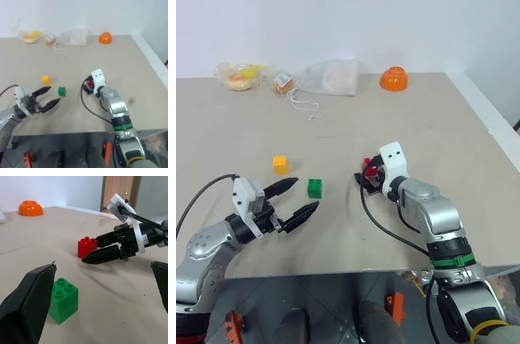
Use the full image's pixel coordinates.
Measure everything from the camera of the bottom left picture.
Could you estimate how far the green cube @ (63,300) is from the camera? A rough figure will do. 15 centimeters
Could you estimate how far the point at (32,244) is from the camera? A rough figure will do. 36 centimeters
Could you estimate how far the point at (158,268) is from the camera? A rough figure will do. 9 centimeters
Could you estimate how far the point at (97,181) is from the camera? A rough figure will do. 110 centimeters
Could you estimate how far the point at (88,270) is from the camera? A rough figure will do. 26 centimeters
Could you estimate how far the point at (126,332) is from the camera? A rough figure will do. 15 centimeters
